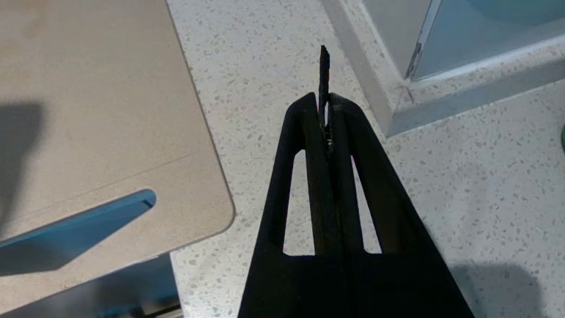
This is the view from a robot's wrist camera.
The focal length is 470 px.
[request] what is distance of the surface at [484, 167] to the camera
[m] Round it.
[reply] It's roughly 0.34m from the lens.
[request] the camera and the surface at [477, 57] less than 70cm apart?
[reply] Yes.
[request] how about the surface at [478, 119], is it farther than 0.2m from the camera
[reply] Yes.
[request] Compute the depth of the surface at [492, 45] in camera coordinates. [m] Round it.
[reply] Maybe 0.31m.
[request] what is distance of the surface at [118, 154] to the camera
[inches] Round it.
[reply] I'd estimate 14in.
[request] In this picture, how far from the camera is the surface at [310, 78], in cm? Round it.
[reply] Roughly 37cm.
